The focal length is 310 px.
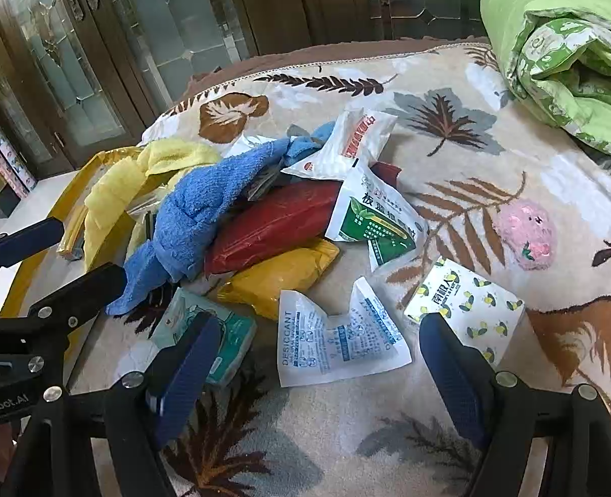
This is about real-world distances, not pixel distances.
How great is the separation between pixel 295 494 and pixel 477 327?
5.98 inches

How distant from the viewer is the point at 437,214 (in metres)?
0.24

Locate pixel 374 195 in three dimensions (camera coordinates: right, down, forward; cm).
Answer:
(4.8, -3.7, 21.0)

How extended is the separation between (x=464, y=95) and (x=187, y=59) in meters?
1.02

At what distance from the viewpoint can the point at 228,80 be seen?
519 millimetres

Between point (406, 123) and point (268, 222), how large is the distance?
0.710ft

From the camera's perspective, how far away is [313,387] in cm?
19.2

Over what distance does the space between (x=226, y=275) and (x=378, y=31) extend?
889mm

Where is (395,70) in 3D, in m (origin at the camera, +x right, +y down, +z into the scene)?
(0.138, -0.274, 0.410)

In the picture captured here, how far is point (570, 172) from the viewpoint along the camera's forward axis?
0.22m

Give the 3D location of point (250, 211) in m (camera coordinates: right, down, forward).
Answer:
(-0.044, -0.030, 0.245)

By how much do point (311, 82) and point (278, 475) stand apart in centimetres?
47.6

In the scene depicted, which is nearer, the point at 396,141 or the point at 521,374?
the point at 521,374

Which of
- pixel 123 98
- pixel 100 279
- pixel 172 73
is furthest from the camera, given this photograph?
pixel 123 98

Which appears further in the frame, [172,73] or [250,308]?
[172,73]

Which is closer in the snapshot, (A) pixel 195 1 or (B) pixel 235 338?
(B) pixel 235 338

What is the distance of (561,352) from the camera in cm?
14.2

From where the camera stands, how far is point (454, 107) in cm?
32.8

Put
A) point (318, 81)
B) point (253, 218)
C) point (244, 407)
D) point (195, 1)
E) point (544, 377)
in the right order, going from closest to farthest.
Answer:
point (544, 377), point (244, 407), point (253, 218), point (318, 81), point (195, 1)

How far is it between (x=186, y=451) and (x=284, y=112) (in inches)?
15.22

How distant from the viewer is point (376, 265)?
22.3 centimetres

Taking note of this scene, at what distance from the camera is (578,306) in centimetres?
16.2

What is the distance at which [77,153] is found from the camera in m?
1.46
